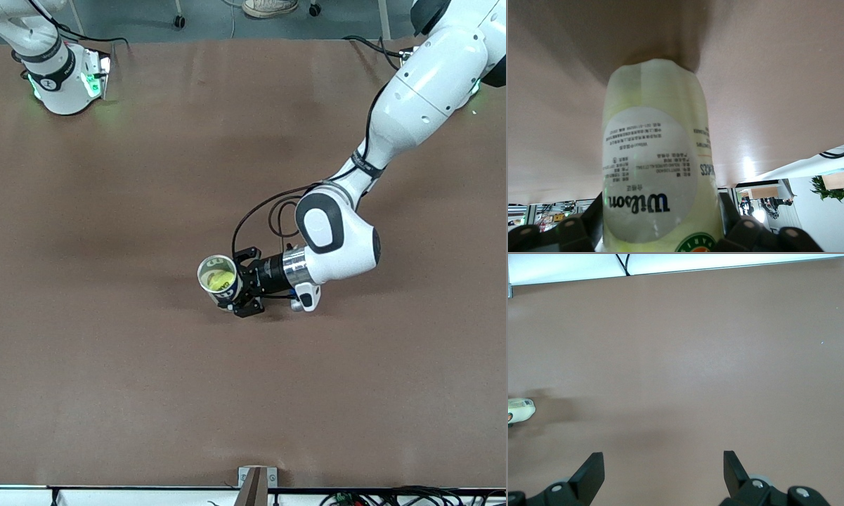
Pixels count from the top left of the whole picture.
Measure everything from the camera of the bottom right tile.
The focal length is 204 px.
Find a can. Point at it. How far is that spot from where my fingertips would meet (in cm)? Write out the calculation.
Where the fingertips would meet: pixel (663, 454), depth ≈ 16.4 cm
Can: pixel (519, 409), depth ≈ 60.2 cm
Ahead = object depth - fingertip depth = 60.2 - 16.4 = 43.8 cm
Right of the fingertips ≈ -46.0 cm
Down from the fingertips ≈ 2.5 cm
Total distance = √(ahead² + right² + down²) = √(43.8² + (-46.0)² + 2.5²) = 63.6 cm
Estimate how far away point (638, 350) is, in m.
0.652
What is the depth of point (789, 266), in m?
0.640
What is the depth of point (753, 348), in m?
0.645
